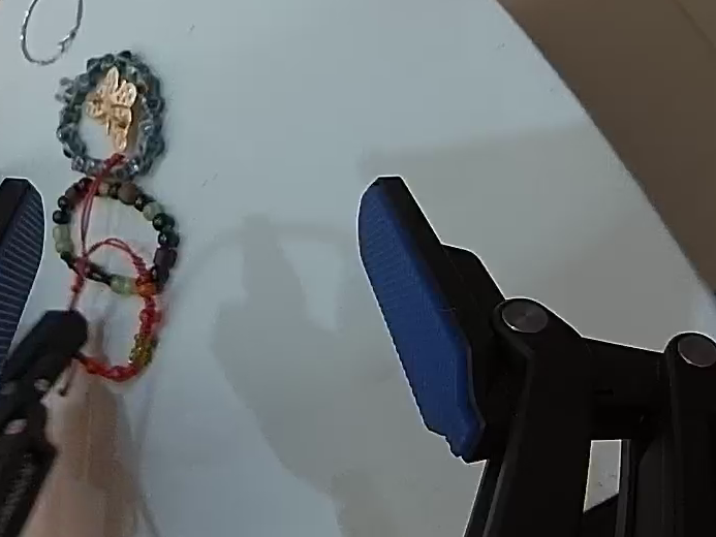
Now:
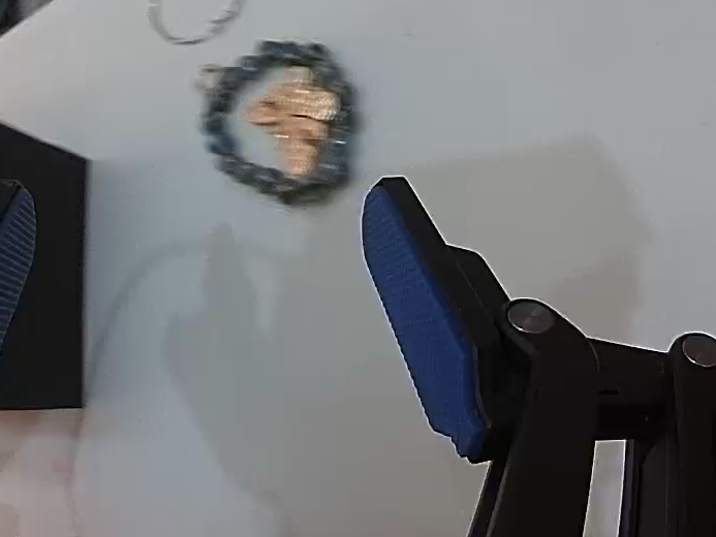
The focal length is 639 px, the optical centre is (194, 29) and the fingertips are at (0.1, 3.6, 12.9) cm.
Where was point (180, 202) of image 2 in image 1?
[52, 191]
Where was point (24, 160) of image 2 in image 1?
out of view
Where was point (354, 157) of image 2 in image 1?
[163, 132]
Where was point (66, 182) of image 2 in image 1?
out of view
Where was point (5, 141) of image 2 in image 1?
out of view
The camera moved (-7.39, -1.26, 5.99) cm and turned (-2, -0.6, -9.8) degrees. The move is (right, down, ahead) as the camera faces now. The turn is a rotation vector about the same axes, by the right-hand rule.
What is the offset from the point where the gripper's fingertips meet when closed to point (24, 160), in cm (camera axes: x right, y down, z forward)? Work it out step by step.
In image 1: out of view, so can't triangulate
Estimated depth ≈ 24.9 cm
Right of the camera ≈ -6.9 cm
Down from the camera ≈ 5.3 cm
Offset = (right, down, depth) - fingertips = (-6.9, 5.3, 24.9) - (0.1, 3.6, 12.9) = (-7.0, 1.7, 12.0) cm
If I closed now, would that point be between the fingertips? no
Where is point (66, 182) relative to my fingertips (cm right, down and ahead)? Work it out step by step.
In image 1: out of view, so can't triangulate
Estimated depth ≈ 26.6 cm
Right of the camera ≈ -5.5 cm
Down from the camera ≈ 6.6 cm
Offset = (right, down, depth) - fingertips = (-5.5, 6.6, 26.6) - (0.1, 3.6, 12.9) = (-5.6, 3.0, 13.7) cm
If I closed now, would that point be between the fingertips? no
